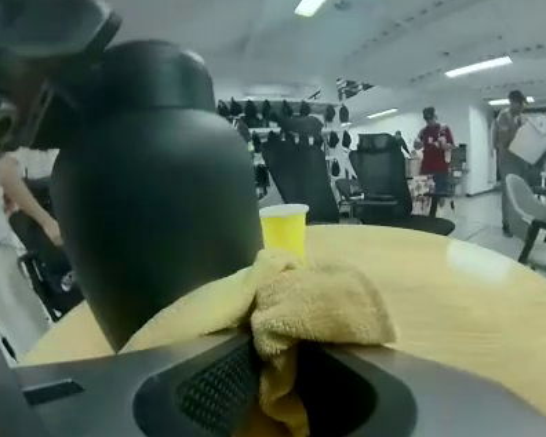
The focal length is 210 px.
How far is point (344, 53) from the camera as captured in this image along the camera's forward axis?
301.6 cm

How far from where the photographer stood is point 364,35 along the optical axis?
96.35 inches

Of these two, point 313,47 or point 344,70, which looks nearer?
point 313,47

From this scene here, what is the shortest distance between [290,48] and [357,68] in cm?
151.9

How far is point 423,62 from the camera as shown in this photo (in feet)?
9.813

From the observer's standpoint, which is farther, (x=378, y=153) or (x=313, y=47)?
(x=313, y=47)

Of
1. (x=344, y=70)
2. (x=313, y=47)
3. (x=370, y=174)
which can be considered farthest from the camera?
(x=344, y=70)

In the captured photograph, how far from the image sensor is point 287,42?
2665 mm

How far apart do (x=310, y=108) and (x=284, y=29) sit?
1.215m

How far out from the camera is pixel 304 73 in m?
3.603

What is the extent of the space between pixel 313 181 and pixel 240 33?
2.767 meters

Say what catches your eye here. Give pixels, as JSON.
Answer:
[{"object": "cloth", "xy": [294, 308]}, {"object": "dark kettle wall", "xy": [150, 184]}]

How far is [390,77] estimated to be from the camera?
374.5 centimetres

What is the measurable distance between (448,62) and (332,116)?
298.7 centimetres

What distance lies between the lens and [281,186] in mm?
1035

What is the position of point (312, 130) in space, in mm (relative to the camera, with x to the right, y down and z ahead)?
(226, -515, 1147)

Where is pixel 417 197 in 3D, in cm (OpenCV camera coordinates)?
(167.6, -24.7, 212.5)

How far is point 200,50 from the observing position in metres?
2.650
